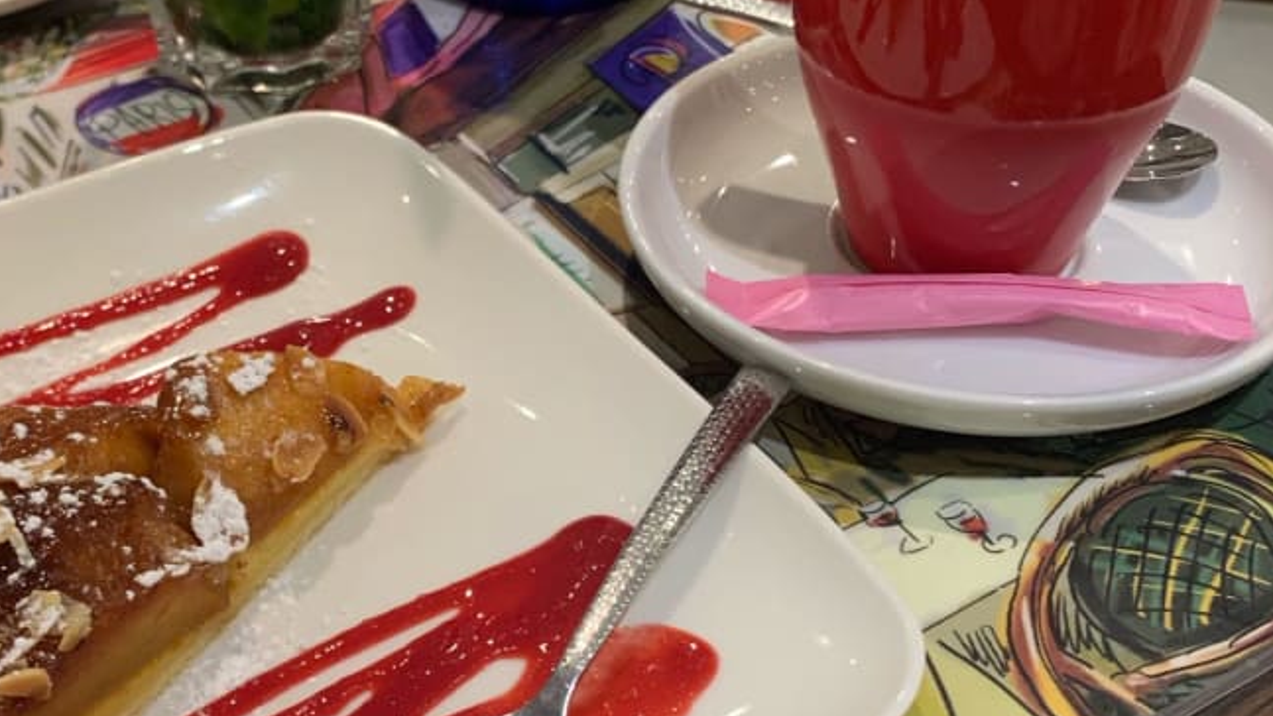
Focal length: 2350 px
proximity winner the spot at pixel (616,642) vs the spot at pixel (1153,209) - The spot at pixel (616,642).
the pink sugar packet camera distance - 483mm.
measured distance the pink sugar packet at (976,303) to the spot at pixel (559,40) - 176mm.
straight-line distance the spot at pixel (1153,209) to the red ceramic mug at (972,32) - 91mm.
